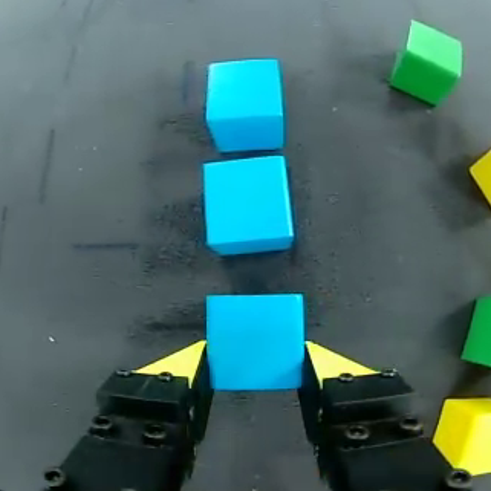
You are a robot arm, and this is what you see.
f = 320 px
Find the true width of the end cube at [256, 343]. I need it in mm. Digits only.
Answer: 32
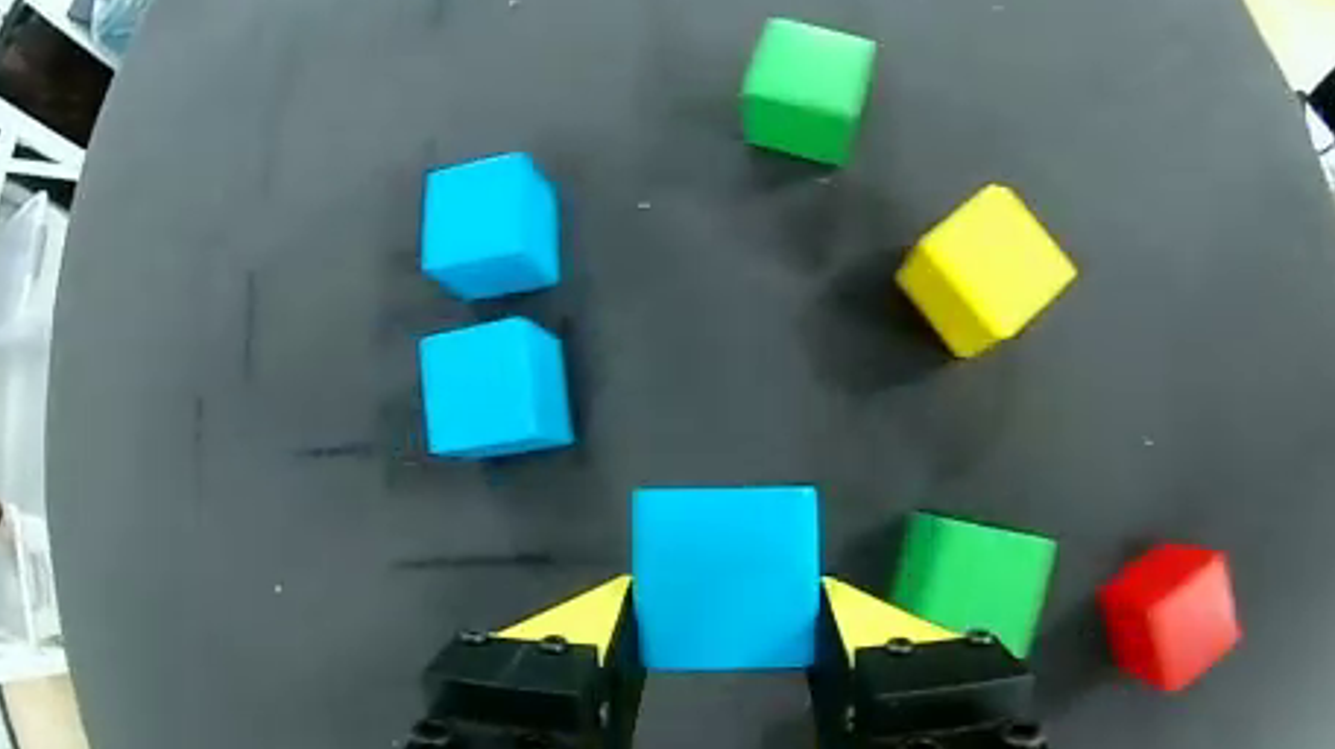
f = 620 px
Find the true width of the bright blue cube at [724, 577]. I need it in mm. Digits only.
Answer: 32
